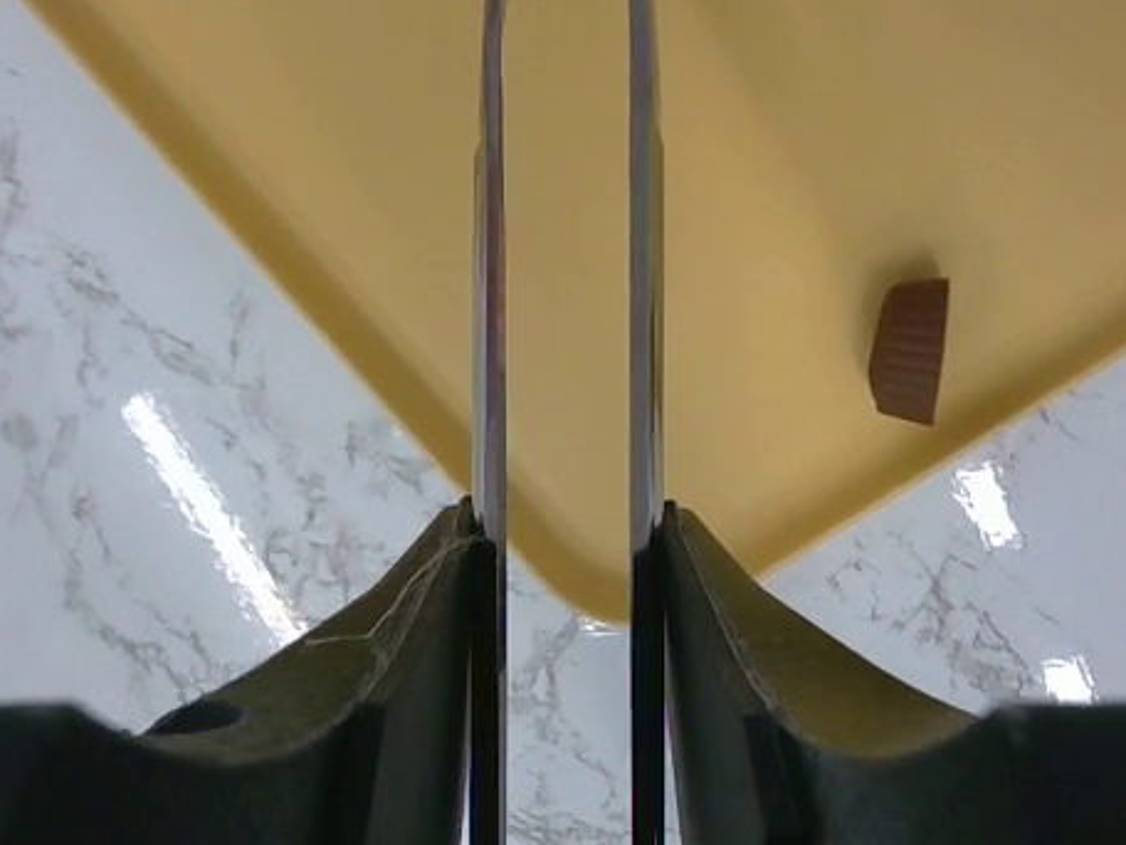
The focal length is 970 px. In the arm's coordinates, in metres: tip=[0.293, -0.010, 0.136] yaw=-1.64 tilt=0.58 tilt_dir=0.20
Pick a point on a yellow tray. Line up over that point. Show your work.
Yellow tray: at (966, 45)
Where the gripper would land: (648, 340)
Error right in the picture ~ 0.073 m
Error up in the picture ~ 0.074 m
Picture right, in the arm's axes = (cos(yaw), sin(yaw)) = (cos(-1.64), sin(-1.64)) = (-0.069, -0.998)
Picture up, in the arm's axes = (-sin(yaw), cos(yaw)) = (0.998, -0.069)
Move = error right * picture right + error up * picture up = 0.073 * (-0.069, -0.998) + 0.074 * (0.998, -0.069) = (0.069, -0.078) m
New position = tip + move = (0.293, -0.010) + (0.069, -0.078) = (0.362, -0.088) m
Length of the move = sqrt(0.069**2 + (-0.078)**2) = 0.104 m
Lined up before the move (within 0.02 m)? 0.104 >= 0.02, so no
